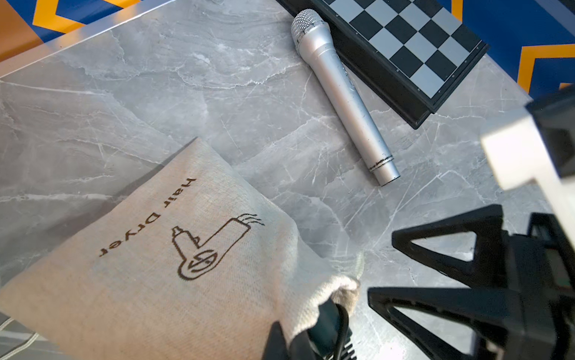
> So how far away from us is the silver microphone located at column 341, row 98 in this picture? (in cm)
31.4 cm.
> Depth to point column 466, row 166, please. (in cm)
34.2 cm.
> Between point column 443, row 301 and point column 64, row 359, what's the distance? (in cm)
31.1 cm.
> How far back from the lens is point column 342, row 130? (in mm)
334 mm.
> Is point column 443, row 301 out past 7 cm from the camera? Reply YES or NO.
YES.
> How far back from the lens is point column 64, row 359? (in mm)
218 mm.
